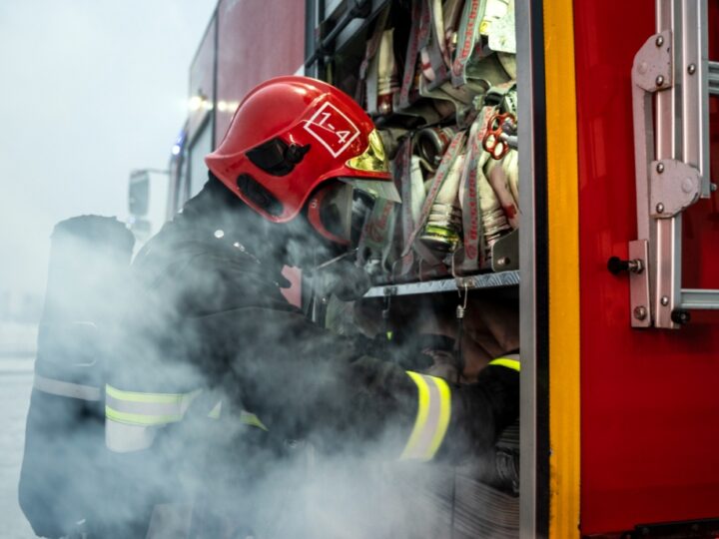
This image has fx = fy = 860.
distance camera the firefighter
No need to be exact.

1.2 metres

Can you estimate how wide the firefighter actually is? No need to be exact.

0.6 metres

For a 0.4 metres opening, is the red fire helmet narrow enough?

yep

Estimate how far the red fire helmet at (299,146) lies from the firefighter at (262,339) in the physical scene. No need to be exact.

0.4 metres

